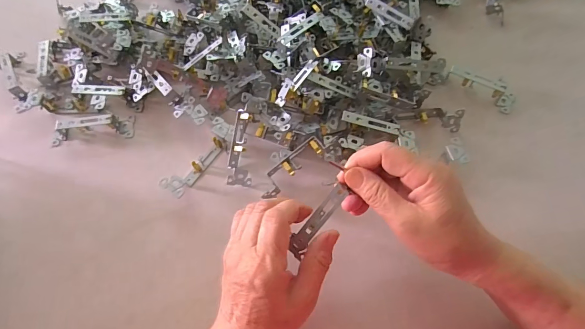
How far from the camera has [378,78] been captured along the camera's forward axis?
1.447 ft

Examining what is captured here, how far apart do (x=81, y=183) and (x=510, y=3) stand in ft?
2.101

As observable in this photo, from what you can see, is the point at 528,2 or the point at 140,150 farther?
the point at 528,2

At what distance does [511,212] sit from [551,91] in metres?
0.171

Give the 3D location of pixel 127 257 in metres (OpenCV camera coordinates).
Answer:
(-0.184, 0.104, 0.387)

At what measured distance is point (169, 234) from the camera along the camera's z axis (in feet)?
1.297

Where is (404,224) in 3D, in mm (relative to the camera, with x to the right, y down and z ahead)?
(88, 47, 274)

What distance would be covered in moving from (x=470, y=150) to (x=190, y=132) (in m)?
0.350

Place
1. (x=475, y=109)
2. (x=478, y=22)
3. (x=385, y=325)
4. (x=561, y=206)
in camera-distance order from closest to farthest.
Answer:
(x=385, y=325), (x=561, y=206), (x=475, y=109), (x=478, y=22)

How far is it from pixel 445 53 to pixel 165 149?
0.402 metres

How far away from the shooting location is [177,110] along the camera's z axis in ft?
1.454

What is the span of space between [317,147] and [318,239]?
12.5 cm

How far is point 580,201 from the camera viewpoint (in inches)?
15.56

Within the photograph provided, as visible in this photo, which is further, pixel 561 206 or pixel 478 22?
pixel 478 22

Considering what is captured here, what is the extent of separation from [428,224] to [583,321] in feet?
0.473

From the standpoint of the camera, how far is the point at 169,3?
552 millimetres

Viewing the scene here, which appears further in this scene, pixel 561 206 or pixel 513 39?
pixel 513 39

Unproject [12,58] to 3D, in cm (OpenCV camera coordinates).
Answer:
(-40.3, -15.3, 50.1)

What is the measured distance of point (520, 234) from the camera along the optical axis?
0.387m

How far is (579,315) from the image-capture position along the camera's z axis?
0.895 feet

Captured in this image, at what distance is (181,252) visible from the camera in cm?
38.6

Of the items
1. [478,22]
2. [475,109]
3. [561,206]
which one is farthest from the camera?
[478,22]

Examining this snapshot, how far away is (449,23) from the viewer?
1.639 ft
